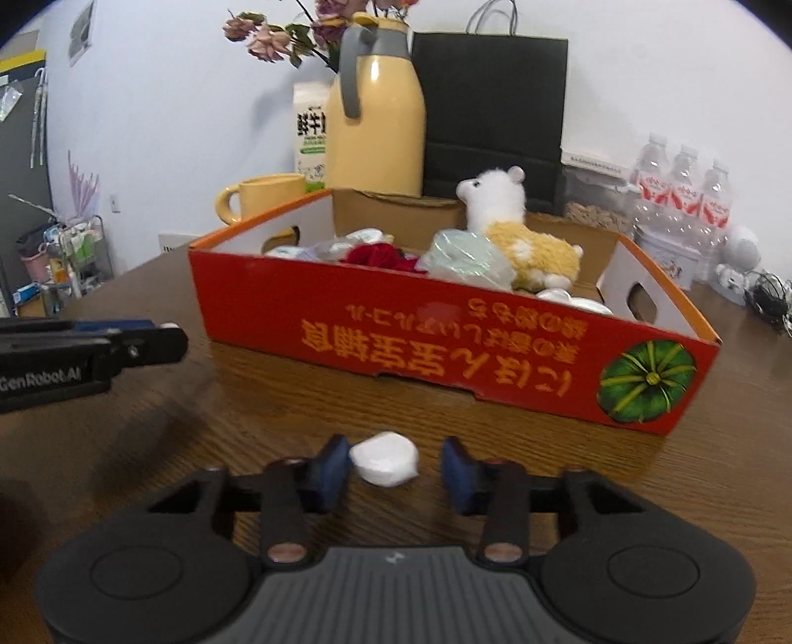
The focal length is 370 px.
Teleop here, how wide is the white bottle cap at x=386, y=459 so I can set the jaws?
a) 2.8 centimeters
b) 3.9 centimeters
a
Give me the depth of the yellow thermos jug.
a) 38.0 centimeters
b) 12.3 centimeters
c) 66.8 centimeters
d) 21.6 centimeters
a
Which is farther from the spot the photo was taken from, the yellow mug or the white bottle cap at x=386, y=459?
a) the yellow mug
b) the white bottle cap
a
Between the box at x=518, y=349 and the white bottle cap at x=386, y=459, how far is it?
a) 4.0 centimeters
b) 8.5 centimeters
b
How far apart are the yellow mug at x=262, y=193 and the yellow thermos jug at x=375, y=103 in real space, point to point?
a) 29.6 centimeters
b) 18.4 centimeters
b
